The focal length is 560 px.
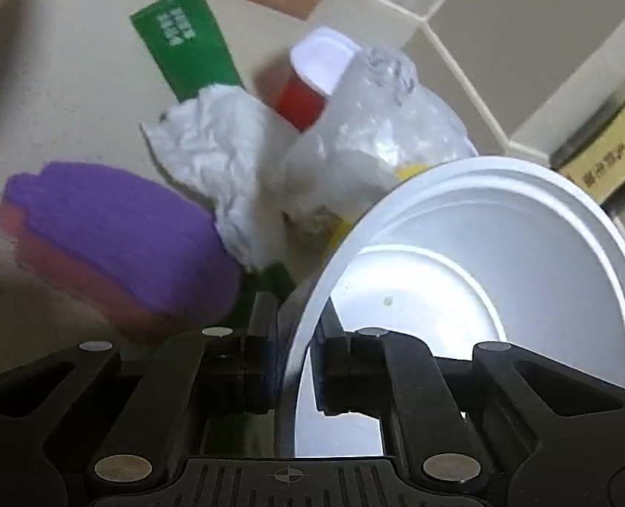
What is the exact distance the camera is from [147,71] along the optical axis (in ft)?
1.159

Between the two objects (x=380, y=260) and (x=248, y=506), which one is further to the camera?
(x=380, y=260)

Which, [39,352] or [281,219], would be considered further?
[281,219]

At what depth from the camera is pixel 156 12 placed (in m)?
0.370

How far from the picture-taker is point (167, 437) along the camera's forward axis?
2.77 inches

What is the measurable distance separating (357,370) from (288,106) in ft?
0.958

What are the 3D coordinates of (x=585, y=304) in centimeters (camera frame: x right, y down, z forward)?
(10.3, 2.2, 19.3)

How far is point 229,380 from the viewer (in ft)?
0.337

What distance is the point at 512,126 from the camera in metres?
0.521

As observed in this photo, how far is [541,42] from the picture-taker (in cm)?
49.3

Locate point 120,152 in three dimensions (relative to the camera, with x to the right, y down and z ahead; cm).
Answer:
(-10.9, -5.5, 30.0)

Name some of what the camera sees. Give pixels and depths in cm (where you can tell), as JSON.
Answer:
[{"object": "red cup", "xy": [306, 83], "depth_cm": 36.0}, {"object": "white disposable bowl", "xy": [471, 262], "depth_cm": 20.5}, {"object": "purple sponge", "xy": [121, 240], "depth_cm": 23.1}, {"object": "green packet", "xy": [183, 46], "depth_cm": 35.5}, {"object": "clear plastic bag", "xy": [375, 126]}]

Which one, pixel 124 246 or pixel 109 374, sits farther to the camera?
pixel 124 246

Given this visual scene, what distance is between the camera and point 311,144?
0.258m

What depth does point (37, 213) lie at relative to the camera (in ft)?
0.694

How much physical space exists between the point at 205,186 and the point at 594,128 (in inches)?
17.36

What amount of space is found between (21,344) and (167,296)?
6.6cm

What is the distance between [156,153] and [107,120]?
3.8cm
